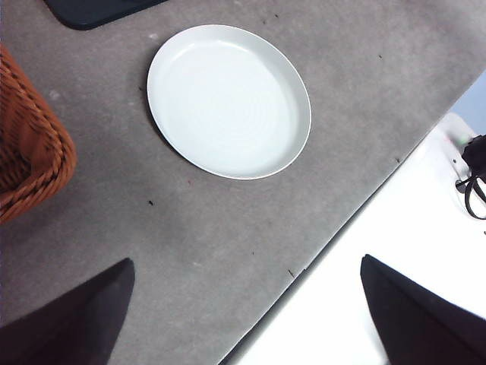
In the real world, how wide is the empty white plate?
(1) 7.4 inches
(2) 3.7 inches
1
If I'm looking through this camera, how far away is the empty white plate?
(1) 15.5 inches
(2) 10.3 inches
1
